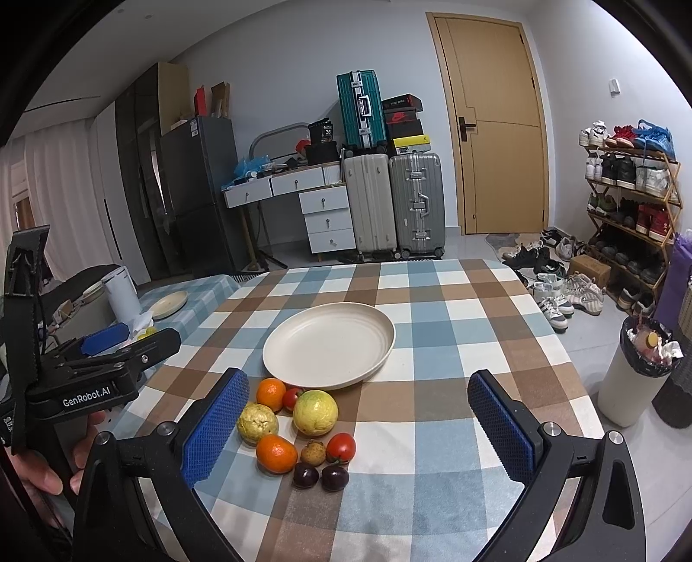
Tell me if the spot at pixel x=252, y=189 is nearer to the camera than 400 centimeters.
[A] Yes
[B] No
[A]
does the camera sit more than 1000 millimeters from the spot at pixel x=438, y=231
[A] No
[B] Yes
[B]
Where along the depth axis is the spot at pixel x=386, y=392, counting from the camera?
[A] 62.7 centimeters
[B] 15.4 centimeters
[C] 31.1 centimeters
[C]
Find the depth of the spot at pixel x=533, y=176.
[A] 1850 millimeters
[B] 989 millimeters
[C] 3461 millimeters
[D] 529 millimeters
[A]
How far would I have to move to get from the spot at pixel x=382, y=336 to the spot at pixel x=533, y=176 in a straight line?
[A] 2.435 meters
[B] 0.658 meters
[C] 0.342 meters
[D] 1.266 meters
[A]
